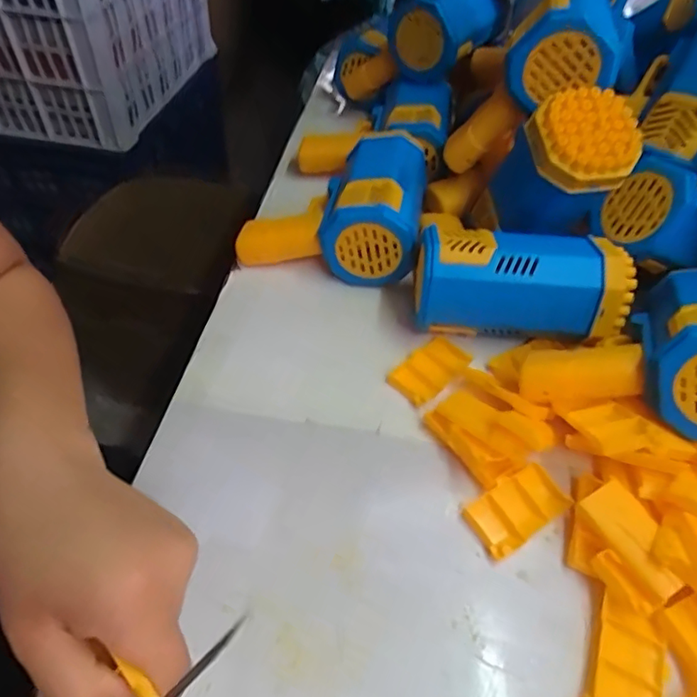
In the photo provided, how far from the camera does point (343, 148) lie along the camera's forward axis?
559 mm

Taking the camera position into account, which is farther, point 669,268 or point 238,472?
point 669,268

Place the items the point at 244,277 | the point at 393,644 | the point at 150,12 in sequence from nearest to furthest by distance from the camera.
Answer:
the point at 393,644
the point at 244,277
the point at 150,12

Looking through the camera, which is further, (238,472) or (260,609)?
(238,472)

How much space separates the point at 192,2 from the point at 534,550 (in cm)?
148.6

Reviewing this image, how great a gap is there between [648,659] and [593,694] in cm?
3.7

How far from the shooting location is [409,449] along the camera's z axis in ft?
1.194

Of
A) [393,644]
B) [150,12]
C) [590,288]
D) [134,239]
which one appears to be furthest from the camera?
[150,12]

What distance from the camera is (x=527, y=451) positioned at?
0.331 m

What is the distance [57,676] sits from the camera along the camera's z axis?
0.184 m

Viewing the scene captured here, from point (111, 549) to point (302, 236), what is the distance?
33.9cm

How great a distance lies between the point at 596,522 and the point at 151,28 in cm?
130.9

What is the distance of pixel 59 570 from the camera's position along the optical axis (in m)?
0.192

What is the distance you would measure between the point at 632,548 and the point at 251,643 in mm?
215

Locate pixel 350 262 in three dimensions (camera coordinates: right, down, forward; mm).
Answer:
(1, -73, 449)

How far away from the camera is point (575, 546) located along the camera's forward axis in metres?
0.314

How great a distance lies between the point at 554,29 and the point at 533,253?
157 millimetres

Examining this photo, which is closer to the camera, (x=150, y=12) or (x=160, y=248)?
(x=160, y=248)

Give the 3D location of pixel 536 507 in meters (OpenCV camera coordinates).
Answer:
(0.120, 0.101, 0.338)

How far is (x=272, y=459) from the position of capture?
0.353 metres

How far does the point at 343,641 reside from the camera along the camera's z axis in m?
0.283

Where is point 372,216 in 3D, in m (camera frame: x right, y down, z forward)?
(0.018, -0.102, 0.413)

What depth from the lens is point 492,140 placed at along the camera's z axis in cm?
45.4
